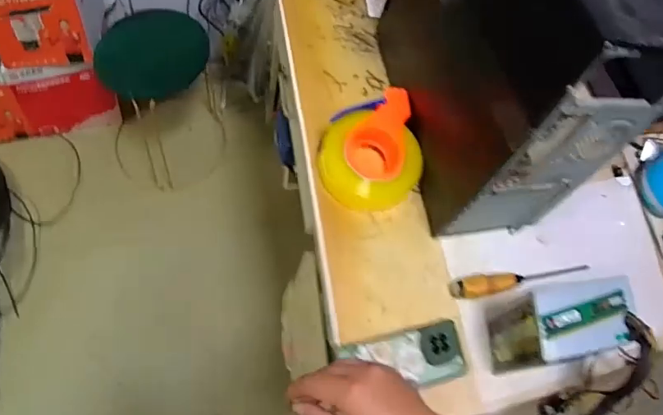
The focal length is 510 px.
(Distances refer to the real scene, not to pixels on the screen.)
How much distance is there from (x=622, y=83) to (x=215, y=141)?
1141mm

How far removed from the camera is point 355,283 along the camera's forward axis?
64.6cm

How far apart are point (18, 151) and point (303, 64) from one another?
110.4 cm

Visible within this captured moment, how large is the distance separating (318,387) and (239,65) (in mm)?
1030

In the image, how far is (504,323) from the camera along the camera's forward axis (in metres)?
0.595

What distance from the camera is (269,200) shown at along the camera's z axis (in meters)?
1.482

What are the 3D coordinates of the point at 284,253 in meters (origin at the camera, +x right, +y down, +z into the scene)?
(-0.132, 0.129, 1.416)

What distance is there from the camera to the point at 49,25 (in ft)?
3.227

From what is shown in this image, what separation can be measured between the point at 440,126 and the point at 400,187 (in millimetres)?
109

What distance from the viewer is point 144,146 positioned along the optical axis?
141.6 centimetres

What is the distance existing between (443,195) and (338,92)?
0.237 m

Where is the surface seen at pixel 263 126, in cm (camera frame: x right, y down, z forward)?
(-21.2, -25.2, 156.0)

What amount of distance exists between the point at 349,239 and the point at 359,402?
13.51 inches

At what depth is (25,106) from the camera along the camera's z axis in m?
1.236

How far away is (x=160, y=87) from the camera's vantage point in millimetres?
1148

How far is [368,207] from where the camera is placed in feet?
2.271

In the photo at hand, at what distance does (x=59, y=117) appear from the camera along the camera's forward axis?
1.353m

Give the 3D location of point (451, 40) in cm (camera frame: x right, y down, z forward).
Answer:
(14.9, -20.0, 58.0)
